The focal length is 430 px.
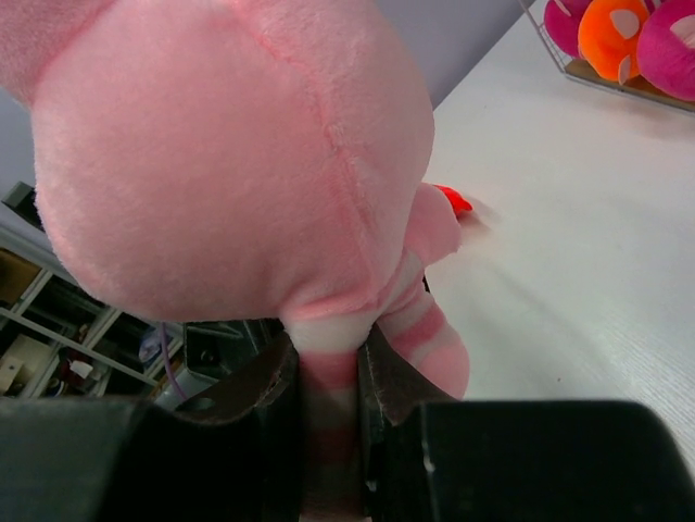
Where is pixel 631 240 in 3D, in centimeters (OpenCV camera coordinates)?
(25.4, -2.1, 38.3)

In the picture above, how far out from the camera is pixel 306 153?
0.096 meters

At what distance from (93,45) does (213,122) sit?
30 millimetres

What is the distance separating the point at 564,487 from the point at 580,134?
1.869ft

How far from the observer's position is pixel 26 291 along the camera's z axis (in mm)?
2347

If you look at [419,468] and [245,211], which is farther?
[245,211]

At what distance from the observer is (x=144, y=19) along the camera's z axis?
9.1 centimetres

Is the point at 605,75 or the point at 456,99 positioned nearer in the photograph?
the point at 605,75

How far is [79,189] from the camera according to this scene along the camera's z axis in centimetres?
9.2

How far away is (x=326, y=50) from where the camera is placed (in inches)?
3.79

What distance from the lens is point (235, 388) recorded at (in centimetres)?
8.2

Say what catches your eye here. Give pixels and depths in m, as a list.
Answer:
- leg (331, 359): 0.107 m

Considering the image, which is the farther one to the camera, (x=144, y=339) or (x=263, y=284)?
(x=144, y=339)

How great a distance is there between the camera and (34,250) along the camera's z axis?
2.637 feet

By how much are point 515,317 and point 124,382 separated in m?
2.936

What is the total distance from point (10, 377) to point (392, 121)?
9.521 feet

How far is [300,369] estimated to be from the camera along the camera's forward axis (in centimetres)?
10.1

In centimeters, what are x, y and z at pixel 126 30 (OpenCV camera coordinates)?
(-4.7, -5.0, 9.0)
